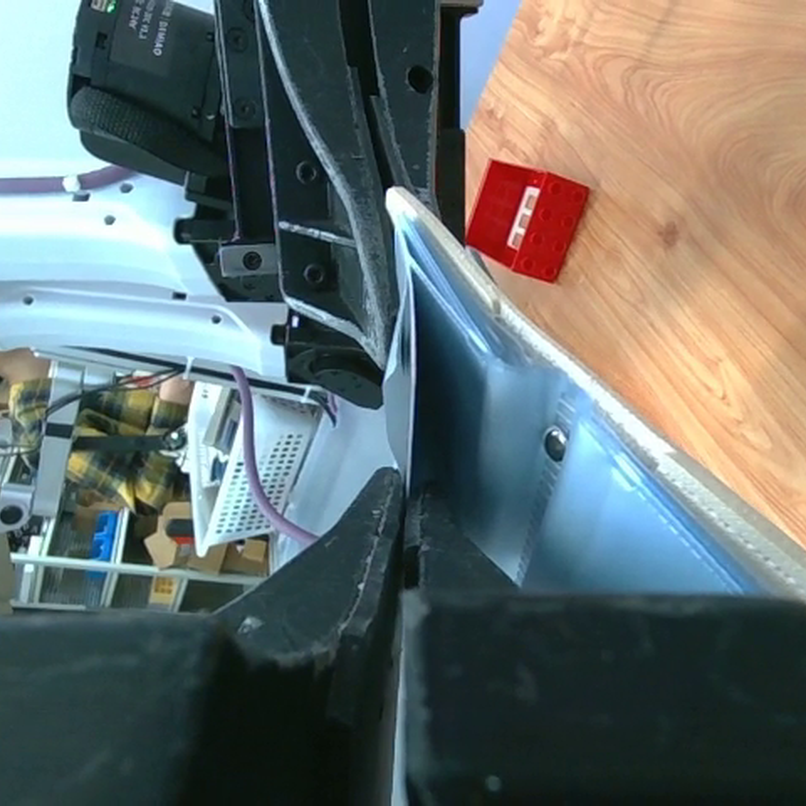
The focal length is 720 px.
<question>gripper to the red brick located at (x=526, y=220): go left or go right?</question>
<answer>right</answer>
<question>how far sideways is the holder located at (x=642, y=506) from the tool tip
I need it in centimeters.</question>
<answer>3.4cm to the right</answer>
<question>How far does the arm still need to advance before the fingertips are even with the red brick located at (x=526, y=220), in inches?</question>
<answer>11.7in</answer>
